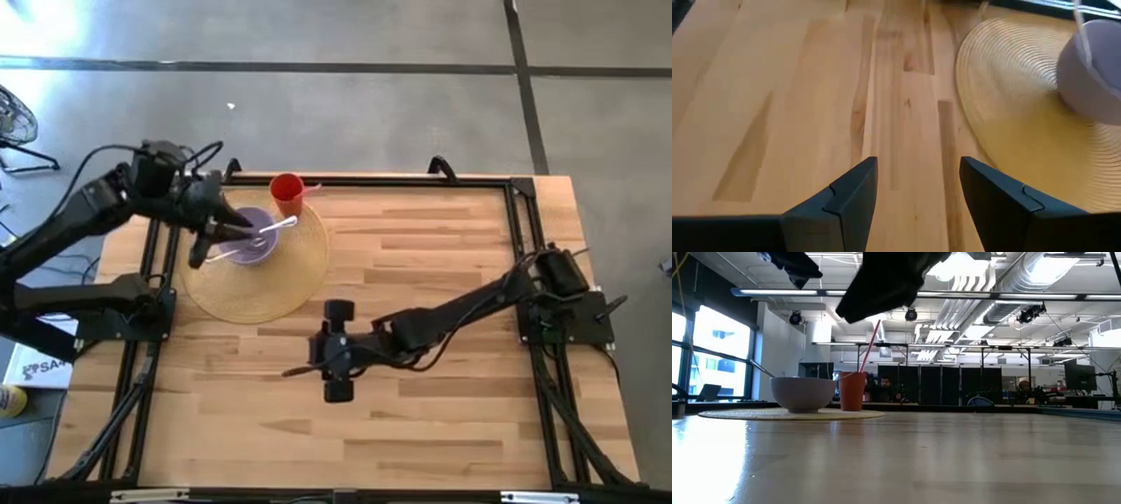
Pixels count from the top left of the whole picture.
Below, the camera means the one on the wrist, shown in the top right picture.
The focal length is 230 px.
[request] Would you say the bowl near (1096, 77) is left or right of the gripper?
[reply] right
[request] Would you say the end effector should go up or down, in its camera view, to point directly at the bowl near (1096, 77)?
[reply] up
[request] How much approach distance remains between the fingertips and the bowl near (1096, 77)? Report lengths in cm.
[reply] 15.7 centimetres
